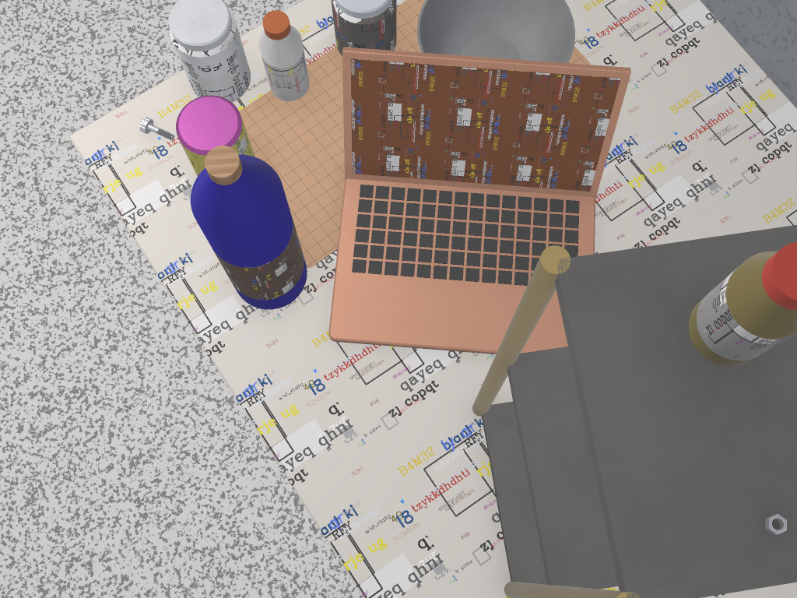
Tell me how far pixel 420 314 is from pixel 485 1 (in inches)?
16.30

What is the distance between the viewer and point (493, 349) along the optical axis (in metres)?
1.05

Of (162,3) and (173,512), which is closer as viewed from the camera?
(173,512)

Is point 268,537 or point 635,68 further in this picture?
point 268,537

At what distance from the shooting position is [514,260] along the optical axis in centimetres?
108.1

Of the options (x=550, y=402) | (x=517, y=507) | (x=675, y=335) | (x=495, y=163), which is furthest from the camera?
(x=495, y=163)

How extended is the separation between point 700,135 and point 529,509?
1.673ft

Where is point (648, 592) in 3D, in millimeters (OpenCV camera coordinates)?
(134, 157, 493)

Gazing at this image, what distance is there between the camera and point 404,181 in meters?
1.11

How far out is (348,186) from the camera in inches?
43.60

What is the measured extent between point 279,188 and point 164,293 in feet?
3.18

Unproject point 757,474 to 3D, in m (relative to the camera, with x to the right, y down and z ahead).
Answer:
(0.199, 0.097, 0.510)

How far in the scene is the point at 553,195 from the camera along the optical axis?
3.624ft

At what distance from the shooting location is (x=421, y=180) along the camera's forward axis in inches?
43.43

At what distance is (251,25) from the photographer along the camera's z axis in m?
1.93

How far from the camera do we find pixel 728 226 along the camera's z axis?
1.11 meters

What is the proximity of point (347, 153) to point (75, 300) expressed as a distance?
2.949ft
